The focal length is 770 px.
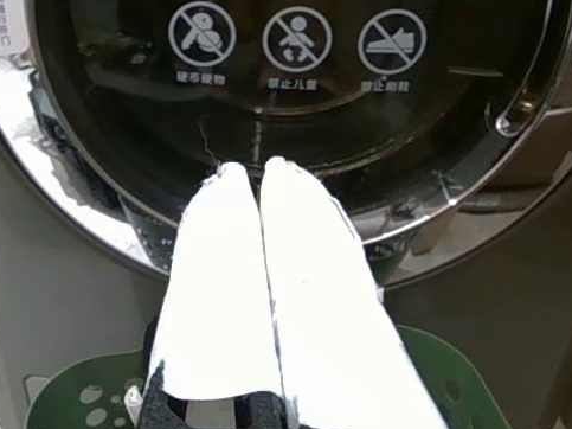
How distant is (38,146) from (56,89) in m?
0.059

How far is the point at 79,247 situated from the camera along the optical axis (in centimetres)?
72.5

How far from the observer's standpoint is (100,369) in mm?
663

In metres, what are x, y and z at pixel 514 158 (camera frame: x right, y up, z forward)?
(0.192, 0.048, 0.684)

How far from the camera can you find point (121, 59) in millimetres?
617

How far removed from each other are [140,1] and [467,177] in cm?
31.5

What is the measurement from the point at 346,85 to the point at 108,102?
0.198 metres

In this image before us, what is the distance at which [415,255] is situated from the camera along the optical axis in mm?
728

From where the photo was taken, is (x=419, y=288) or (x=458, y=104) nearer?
(x=458, y=104)

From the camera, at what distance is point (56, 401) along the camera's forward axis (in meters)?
0.638

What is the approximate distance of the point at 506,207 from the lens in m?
0.711

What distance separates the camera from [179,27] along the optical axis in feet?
1.987

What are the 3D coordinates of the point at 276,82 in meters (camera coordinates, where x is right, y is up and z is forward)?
(-0.010, 0.108, 0.636)

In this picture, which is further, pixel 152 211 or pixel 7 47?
pixel 152 211

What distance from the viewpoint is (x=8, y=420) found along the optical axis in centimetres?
90.3

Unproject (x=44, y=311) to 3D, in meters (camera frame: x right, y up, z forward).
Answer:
(-0.253, -0.101, 0.782)

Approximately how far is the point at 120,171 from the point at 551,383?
533 millimetres

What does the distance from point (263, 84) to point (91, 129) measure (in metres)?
0.152

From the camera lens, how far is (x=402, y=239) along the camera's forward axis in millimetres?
711

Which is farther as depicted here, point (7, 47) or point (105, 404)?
point (105, 404)

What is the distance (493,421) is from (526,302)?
0.560ft
